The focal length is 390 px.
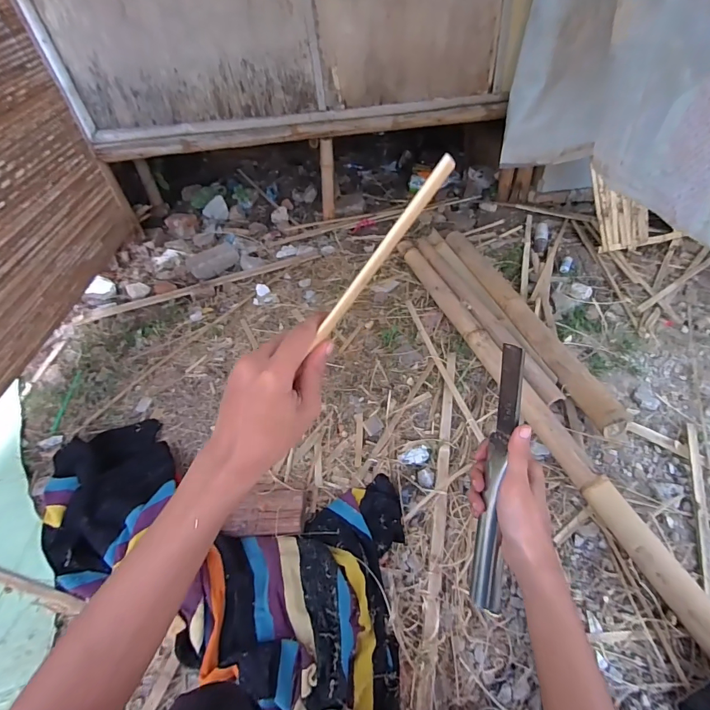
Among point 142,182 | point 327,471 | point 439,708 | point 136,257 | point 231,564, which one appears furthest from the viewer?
point 142,182

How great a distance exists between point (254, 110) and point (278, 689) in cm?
180.6

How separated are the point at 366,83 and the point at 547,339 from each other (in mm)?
1247

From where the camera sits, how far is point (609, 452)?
101.7 cm

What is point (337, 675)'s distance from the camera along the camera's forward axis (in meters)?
0.713

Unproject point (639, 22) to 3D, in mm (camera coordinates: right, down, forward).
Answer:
(849, -991, 1079)

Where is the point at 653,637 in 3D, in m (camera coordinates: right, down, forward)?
(0.570, 0.536, 0.717)

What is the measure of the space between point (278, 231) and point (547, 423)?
1.511m

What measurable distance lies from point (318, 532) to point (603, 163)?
5.075 ft

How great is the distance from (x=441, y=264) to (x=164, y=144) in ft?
4.061

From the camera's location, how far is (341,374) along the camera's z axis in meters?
1.279

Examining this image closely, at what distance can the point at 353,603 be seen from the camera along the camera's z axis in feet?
2.543

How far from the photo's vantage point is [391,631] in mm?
791

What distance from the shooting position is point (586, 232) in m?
1.716

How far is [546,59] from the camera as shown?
136.7cm

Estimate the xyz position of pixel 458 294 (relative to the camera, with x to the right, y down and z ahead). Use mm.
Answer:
(378, -220, 1384)

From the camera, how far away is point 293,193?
232.0cm

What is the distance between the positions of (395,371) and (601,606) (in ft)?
2.524

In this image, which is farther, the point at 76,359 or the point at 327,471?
the point at 76,359

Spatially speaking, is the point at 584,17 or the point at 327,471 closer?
the point at 327,471

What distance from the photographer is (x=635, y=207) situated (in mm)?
1551

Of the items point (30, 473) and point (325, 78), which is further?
point (325, 78)

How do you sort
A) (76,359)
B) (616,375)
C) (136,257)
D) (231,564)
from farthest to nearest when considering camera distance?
(136,257) > (76,359) > (616,375) > (231,564)
